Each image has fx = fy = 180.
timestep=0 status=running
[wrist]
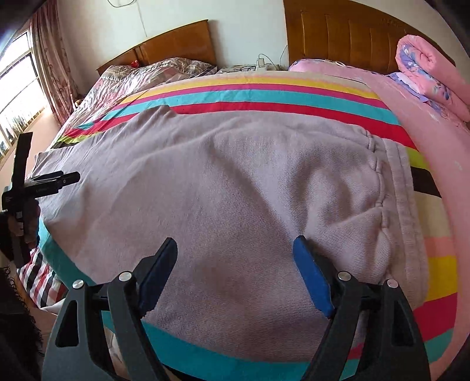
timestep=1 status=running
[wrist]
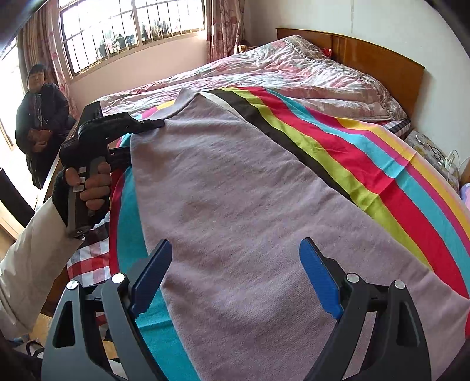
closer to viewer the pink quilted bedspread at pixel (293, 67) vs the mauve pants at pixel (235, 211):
the mauve pants
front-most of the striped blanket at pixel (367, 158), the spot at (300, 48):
the striped blanket at pixel (367, 158)
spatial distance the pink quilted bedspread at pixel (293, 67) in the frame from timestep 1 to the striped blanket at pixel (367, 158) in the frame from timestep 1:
123.9 centimetres
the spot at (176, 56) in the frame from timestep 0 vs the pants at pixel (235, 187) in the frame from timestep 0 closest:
the pants at pixel (235, 187) in the frame from timestep 0
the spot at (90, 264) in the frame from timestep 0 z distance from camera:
13.2 centimetres
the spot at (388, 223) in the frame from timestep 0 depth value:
9.2 centimetres
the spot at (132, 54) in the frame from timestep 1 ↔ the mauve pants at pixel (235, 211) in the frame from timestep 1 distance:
208.8 centimetres
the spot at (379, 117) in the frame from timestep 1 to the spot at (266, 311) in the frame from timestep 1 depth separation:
60.8 centimetres
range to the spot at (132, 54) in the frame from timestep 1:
121.4 centimetres
